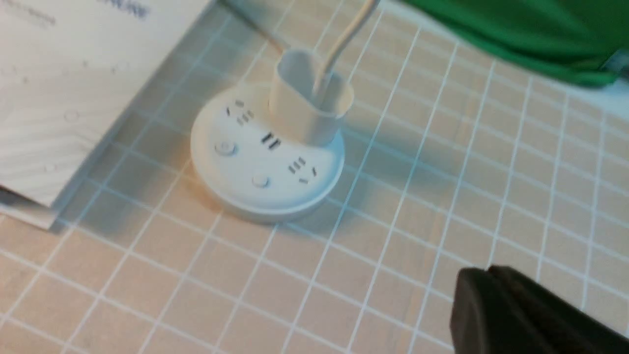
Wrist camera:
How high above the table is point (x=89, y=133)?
3.8 cm
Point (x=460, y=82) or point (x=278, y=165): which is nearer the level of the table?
point (x=460, y=82)
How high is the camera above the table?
36.4 cm
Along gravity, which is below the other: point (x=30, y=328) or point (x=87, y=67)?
point (x=30, y=328)
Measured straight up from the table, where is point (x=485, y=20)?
1.9 cm
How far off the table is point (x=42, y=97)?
3.7 cm
